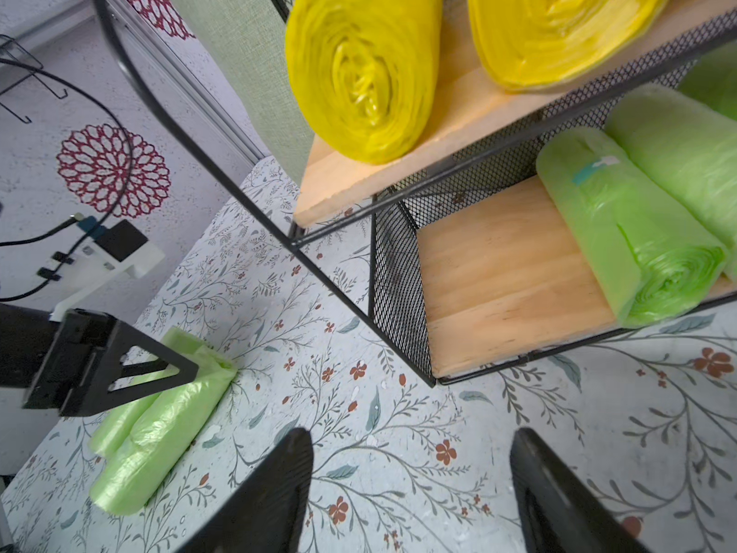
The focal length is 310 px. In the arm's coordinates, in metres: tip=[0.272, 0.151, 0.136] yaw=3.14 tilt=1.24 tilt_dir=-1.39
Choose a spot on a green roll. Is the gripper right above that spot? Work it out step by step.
Green roll: at (655, 258)
Where the gripper would land: (514, 505)
Gap right in the image: about 0.104 m
Gap up in the image: about 0.081 m
Image right, in the arm's axes = (cos(yaw), sin(yaw)) = (cos(3.14), sin(3.14)) = (-1.000, 0.002)
Image up, in the arm's axes = (-sin(yaw), cos(yaw)) = (-0.002, -1.000)
Move = gap right * image right + gap up * image up = 0.104 * (-1.000, 0.002) + 0.081 * (-0.002, -1.000) = (-0.104, -0.081) m
Goal = tip + move = (0.272, 0.151) + (-0.104, -0.081) = (0.168, 0.070) m
Distance to move = sqrt((-0.104)^2 + (-0.081)^2) = 0.132 m
Lined up (within 0.02 m)? 0.132 >= 0.02, so no
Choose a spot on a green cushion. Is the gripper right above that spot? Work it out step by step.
Green cushion: at (237, 27)
Where the gripper would land: (514, 505)
Gap right in the image: about -0.132 m
Gap up in the image: about 0.322 m
Image right, in the arm's axes = (cos(yaw), sin(yaw)) = (cos(3.14), sin(3.14)) = (-1.000, 0.002)
Image up, in the arm's axes = (-sin(yaw), cos(yaw)) = (-0.002, -1.000)
Move = gap right * image right + gap up * image up = -0.132 * (-1.000, 0.002) + 0.322 * (-0.002, -1.000) = (0.131, -0.322) m
Goal = tip + move = (0.272, 0.151) + (0.131, -0.322) = (0.403, -0.171) m
Distance to move = sqrt(0.131^2 + (-0.322)^2) = 0.348 m
Lined up (within 0.02 m)? 0.348 >= 0.02, so no
